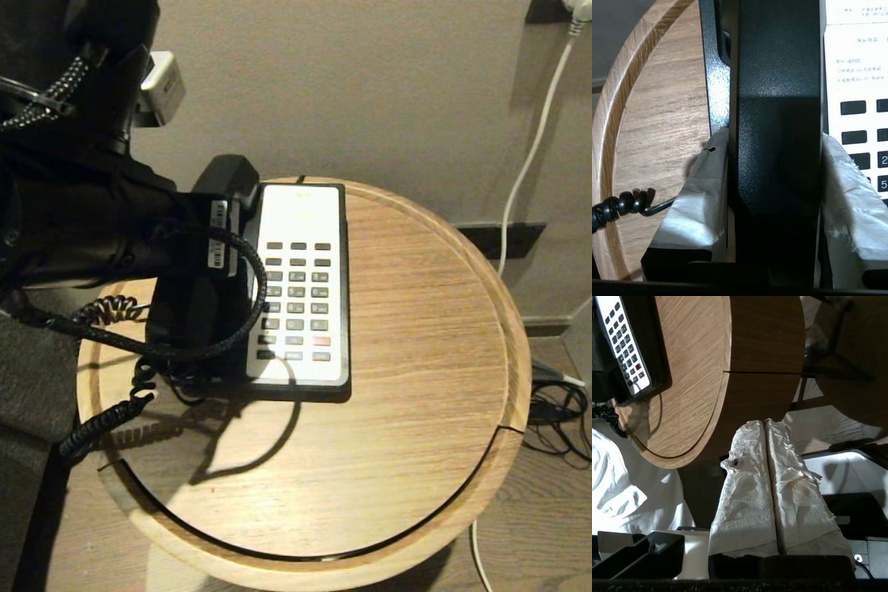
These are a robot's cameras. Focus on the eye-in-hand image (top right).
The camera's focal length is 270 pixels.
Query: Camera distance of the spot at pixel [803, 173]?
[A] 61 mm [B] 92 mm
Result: B
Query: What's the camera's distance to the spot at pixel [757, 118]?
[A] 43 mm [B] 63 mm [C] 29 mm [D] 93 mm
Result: D
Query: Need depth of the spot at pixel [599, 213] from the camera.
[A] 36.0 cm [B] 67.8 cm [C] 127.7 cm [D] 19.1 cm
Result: D
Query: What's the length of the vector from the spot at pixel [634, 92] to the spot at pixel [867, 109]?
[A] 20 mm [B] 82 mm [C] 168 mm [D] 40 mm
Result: C
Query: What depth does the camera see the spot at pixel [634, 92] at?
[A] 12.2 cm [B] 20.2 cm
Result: B
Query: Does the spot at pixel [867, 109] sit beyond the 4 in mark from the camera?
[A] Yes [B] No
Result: A
